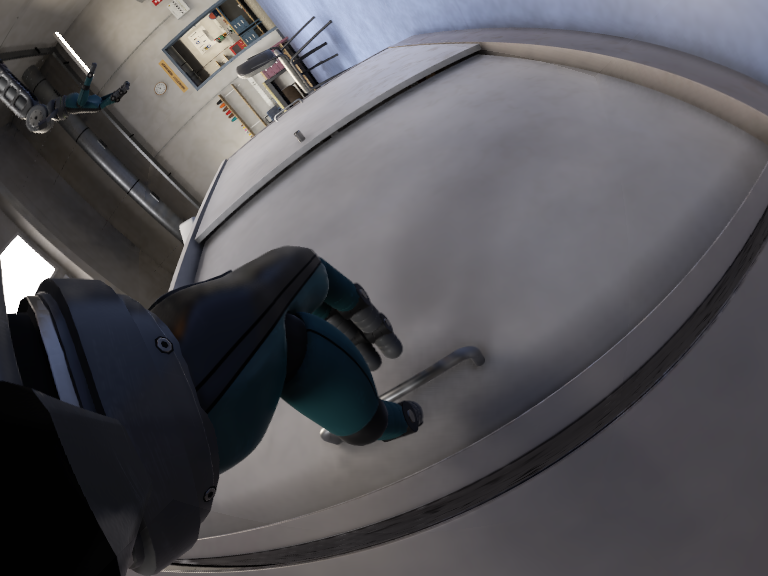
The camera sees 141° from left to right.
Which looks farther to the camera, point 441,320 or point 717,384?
point 441,320

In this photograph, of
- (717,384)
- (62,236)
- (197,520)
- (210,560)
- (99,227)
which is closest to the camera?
(197,520)

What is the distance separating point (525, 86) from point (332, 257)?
0.40 m

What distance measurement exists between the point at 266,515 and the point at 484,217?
0.33 m

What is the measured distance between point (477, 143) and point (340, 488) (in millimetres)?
387

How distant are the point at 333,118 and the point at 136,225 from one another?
336.35 inches

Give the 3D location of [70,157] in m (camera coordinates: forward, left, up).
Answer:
(4.351, 7.637, 3.179)

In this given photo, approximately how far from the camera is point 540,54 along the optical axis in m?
0.41

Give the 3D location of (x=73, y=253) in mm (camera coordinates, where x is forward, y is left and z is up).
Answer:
(4117, 6368, 708)

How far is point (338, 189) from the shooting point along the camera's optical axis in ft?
1.47

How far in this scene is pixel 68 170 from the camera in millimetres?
4497

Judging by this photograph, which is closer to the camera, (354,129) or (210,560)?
(210,560)

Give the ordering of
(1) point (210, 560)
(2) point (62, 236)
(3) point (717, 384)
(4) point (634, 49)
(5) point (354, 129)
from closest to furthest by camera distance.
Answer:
(3) point (717, 384), (1) point (210, 560), (4) point (634, 49), (5) point (354, 129), (2) point (62, 236)

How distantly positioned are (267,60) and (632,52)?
2397mm

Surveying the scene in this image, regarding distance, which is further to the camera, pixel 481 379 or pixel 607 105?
pixel 607 105

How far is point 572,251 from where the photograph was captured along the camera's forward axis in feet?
0.68

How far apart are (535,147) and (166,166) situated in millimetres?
8035

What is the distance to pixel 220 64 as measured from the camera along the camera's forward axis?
294.40 inches

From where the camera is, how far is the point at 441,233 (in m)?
0.29

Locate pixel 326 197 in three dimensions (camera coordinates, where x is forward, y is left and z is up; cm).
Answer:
(45.3, 8.7, 13.6)

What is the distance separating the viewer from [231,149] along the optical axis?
6.11 metres

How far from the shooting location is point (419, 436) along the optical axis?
0.619 feet

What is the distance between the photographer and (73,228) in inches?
179.75
